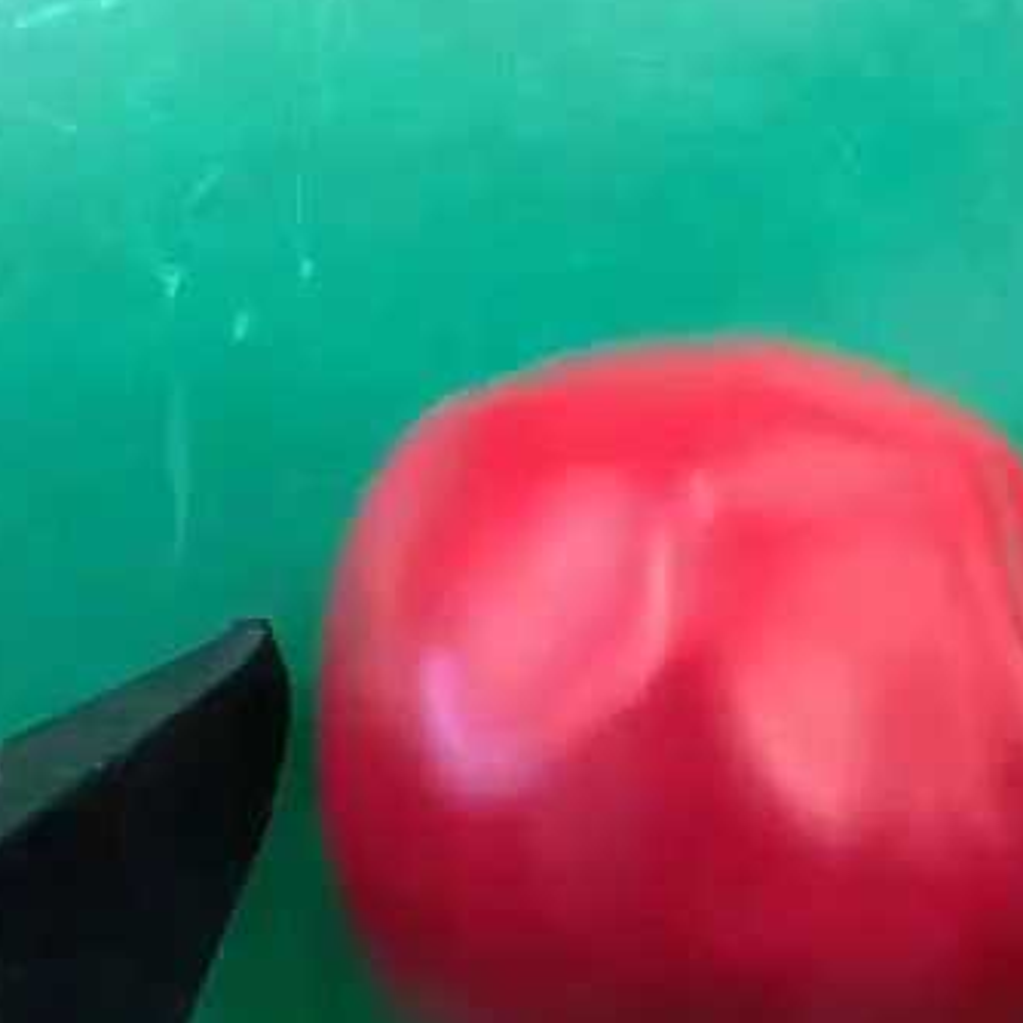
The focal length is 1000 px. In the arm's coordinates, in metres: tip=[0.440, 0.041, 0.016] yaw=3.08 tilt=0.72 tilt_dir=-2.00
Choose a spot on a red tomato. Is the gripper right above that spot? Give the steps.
Red tomato: pixel (721, 773)
Where the gripper would land: (666, 662)
Offset right in the image ≈ -0.008 m (measured in the arm's xy plane; from this camera angle, the point appears right of the landing spot)
Offset up in the image ≈ -0.014 m
Image right, in the arm's axes = (cos(yaw), sin(yaw)) = (cos(3.08), sin(3.08)) = (-0.998, 0.062)
Image up, in the arm's axes = (-sin(yaw), cos(yaw)) = (-0.062, -0.998)
Move = offset right × image right + offset up × image up = -0.008 × (-0.998, 0.062) + (-0.014) × (-0.062, -0.998) = (0.009, 0.013) m
Goal = tip + move = (0.440, 0.041) + (0.009, 0.013) = (0.449, 0.054) m
Distance to move = √(0.009² + 0.013²) = 0.016 m
Lined up (within 0.02 m)? 0.016 < 0.02, so yes
